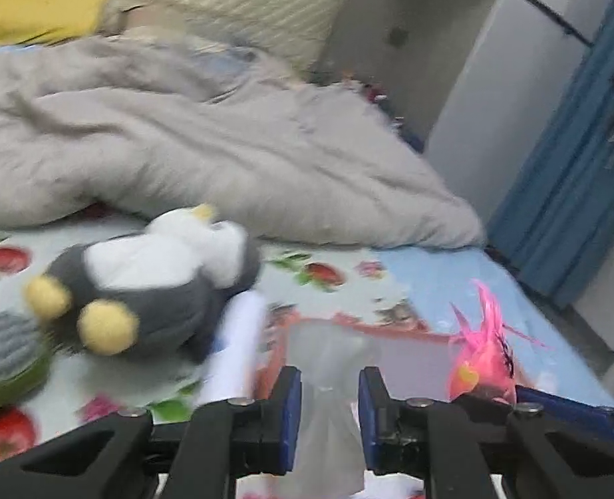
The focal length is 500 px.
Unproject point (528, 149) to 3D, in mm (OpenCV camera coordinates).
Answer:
(1161, -536, 2403)

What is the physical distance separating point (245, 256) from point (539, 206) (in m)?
2.29

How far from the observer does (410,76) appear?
2202 mm

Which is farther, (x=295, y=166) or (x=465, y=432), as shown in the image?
(x=295, y=166)

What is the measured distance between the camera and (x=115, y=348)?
1.450 feet

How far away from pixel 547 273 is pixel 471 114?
91.7 centimetres

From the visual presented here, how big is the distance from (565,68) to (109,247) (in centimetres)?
238.4

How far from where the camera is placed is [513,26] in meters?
1.86

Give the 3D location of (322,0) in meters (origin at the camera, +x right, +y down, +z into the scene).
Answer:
(0.059, -1.069, 1.945)

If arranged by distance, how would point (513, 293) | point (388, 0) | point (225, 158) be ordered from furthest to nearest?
point (388, 0)
point (513, 293)
point (225, 158)

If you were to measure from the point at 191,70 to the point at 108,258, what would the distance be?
0.69 m

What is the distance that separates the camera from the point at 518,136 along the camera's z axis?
230.6 cm

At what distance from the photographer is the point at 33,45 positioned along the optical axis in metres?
1.27

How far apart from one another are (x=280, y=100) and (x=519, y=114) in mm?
1522

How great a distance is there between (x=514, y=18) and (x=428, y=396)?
6.031ft

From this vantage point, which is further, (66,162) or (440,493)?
(66,162)

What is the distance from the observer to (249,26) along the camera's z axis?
1.88 m

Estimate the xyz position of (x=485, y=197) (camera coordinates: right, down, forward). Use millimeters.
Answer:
(943, -278, 2516)

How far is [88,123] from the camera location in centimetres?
73.7

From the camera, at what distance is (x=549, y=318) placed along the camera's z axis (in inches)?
90.07

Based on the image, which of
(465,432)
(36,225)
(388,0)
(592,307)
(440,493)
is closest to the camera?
(440,493)

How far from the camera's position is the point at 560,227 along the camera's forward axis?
226.5cm

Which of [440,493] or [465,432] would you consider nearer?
[440,493]
